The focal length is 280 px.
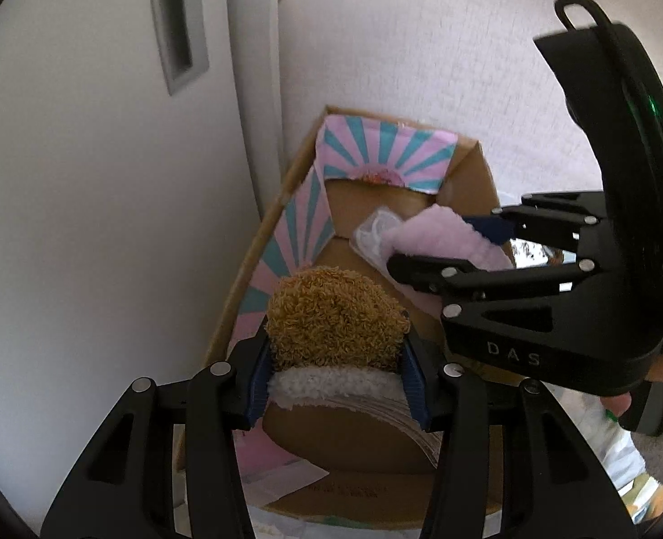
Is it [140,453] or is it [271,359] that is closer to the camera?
[140,453]

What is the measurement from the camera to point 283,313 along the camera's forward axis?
0.317 feet

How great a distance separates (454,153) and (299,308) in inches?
11.73

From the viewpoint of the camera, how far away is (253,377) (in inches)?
3.09

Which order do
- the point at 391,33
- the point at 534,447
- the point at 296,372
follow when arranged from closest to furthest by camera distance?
the point at 534,447 < the point at 296,372 < the point at 391,33

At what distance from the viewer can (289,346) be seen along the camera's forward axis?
0.10 meters

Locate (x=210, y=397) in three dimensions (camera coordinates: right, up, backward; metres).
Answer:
(-0.034, -0.035, -0.066)

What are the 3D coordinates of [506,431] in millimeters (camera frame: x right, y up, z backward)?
(54, -51, -63)

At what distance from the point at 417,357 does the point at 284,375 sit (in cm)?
4.7

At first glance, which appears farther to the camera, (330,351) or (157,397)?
(330,351)

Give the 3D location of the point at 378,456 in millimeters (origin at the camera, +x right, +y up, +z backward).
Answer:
(41, -165, -203)

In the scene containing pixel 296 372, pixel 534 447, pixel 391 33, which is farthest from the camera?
pixel 391 33

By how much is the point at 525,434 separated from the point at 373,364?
60mm

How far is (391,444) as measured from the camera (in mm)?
207

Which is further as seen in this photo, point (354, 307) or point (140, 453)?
point (354, 307)

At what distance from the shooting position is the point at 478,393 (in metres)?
0.07

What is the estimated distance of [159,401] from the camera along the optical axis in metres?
0.07

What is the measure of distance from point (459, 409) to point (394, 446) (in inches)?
7.50

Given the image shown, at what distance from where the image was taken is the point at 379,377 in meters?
0.10

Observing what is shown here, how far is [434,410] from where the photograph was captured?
0.218ft

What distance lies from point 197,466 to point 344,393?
5.9 centimetres

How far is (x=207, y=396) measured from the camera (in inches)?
2.59
